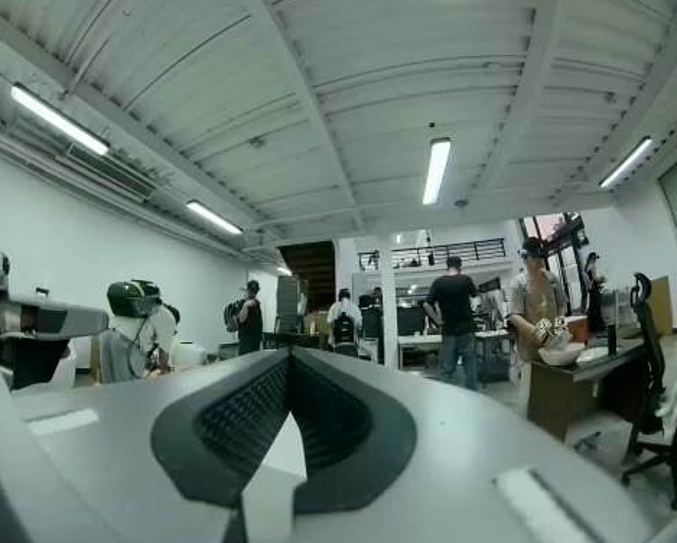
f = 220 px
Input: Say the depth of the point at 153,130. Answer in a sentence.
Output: It's about 4.6 feet away.
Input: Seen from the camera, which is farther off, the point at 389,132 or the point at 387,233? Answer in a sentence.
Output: The point at 387,233 lies farther out.
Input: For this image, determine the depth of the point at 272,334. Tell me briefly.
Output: 11.3 feet.
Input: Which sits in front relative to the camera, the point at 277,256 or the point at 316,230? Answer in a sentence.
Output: That's the point at 316,230.
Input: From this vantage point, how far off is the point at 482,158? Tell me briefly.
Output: Depth: 7.5 feet.
